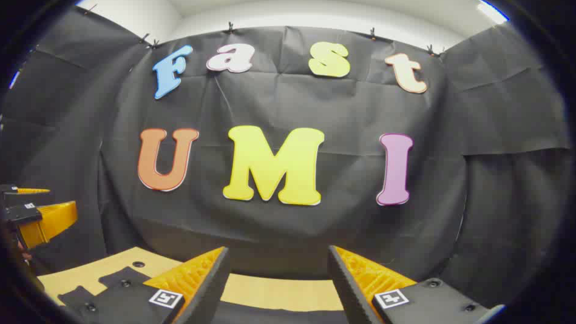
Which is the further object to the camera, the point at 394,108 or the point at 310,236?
the point at 394,108

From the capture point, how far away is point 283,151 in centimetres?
67.2

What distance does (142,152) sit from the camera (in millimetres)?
617

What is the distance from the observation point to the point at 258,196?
25.52 inches

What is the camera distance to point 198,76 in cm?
71.4

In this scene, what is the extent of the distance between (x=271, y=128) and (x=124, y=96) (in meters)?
0.728

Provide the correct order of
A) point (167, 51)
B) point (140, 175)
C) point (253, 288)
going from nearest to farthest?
point (253, 288)
point (140, 175)
point (167, 51)

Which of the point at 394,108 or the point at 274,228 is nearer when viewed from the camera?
the point at 274,228

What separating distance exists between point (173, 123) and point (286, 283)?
836mm

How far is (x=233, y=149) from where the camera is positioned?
67.4 cm

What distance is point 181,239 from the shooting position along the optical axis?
0.616 m

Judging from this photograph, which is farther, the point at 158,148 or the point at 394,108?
the point at 394,108

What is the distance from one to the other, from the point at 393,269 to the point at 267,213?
2.032ft

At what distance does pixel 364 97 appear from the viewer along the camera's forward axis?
737mm

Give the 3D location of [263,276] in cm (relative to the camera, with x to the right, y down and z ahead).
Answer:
(-8.9, 49.8, 62.5)

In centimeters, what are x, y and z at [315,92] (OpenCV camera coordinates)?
(11.3, -31.6, 73.0)

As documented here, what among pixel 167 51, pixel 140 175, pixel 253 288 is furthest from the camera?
pixel 167 51

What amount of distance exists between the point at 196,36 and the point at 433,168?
135.8 cm

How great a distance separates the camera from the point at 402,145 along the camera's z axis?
679mm

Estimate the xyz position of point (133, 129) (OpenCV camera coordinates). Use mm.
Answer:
(-637, -165, 611)

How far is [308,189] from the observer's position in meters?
0.650

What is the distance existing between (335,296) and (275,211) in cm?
41.4

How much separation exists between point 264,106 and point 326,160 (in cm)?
32.0
